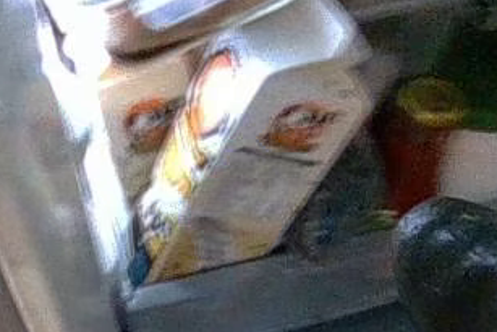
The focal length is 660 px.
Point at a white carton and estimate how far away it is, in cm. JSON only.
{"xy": [276, 106], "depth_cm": 33.0}
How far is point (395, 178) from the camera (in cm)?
41.1
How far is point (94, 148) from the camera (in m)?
0.433
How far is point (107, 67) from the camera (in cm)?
34.2
